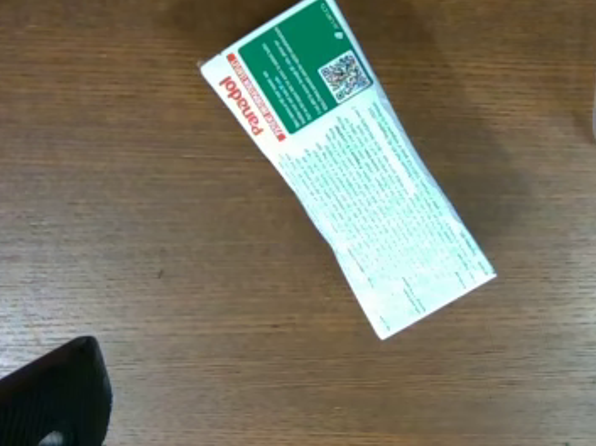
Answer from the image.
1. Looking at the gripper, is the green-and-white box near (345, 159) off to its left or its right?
left
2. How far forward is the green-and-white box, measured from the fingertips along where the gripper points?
10.3 cm
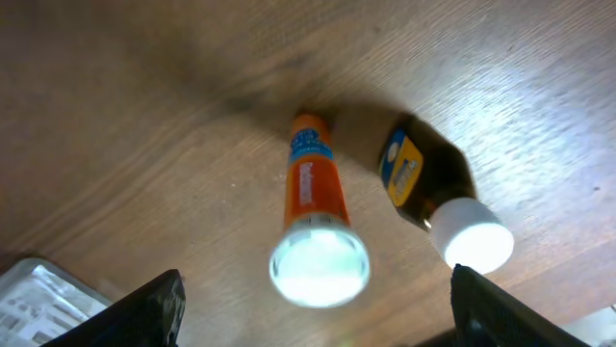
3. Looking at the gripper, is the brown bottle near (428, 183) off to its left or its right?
right
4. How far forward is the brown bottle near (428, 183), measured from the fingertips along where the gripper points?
7.2 cm
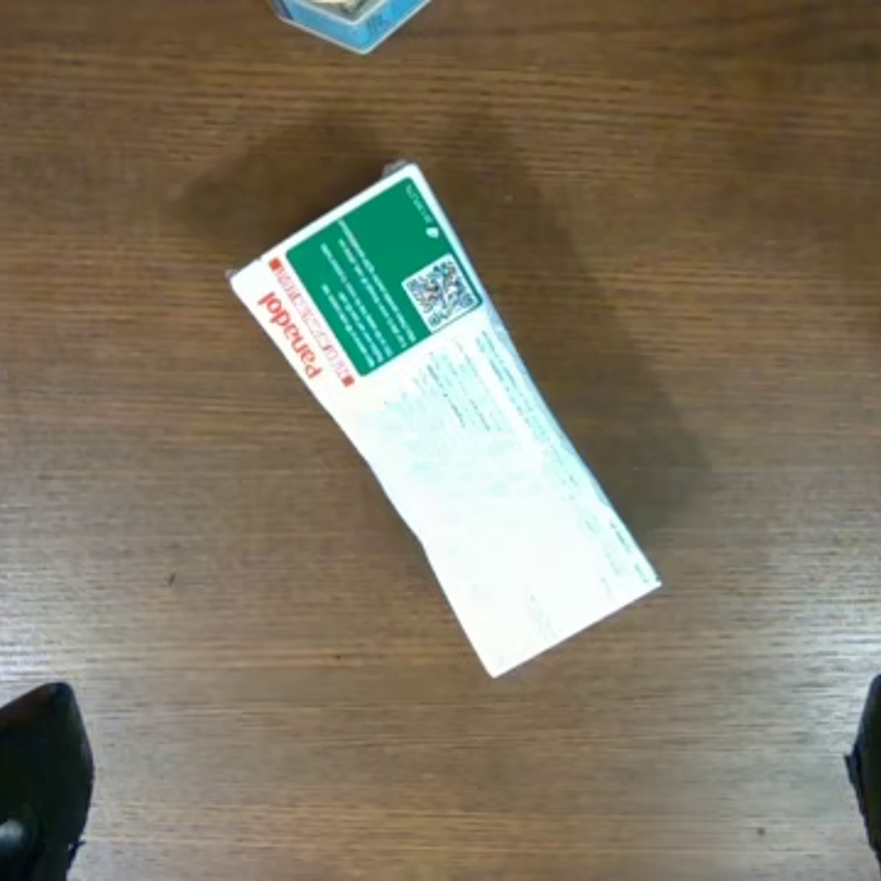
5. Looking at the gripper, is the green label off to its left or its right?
left
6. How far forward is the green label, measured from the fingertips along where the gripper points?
11.1 cm
